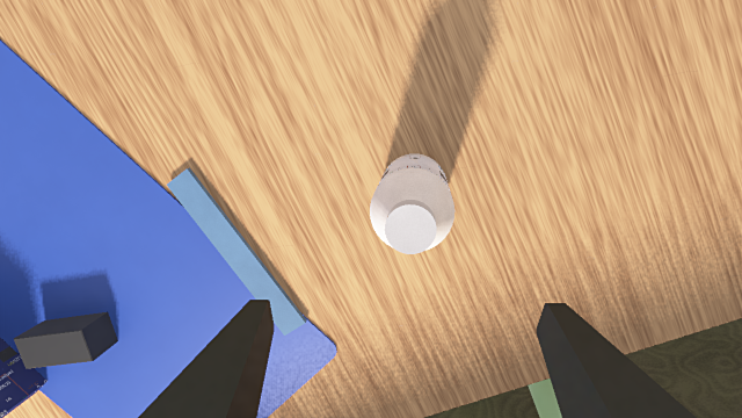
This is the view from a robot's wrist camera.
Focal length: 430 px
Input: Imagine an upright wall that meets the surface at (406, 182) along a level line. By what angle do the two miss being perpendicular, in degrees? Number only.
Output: 60
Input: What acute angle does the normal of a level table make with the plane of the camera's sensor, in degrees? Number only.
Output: 74
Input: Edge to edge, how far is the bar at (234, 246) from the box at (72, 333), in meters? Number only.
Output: 0.146
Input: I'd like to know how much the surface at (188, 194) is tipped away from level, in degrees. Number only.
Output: 0
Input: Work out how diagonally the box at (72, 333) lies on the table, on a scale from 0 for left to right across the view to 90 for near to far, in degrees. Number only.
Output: 11
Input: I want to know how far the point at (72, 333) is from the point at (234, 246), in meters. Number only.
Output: 0.177
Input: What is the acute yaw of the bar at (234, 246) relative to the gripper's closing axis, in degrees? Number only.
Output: 54
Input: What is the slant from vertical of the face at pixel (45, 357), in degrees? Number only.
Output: 90
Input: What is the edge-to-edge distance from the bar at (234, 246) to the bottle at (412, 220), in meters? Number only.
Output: 0.131
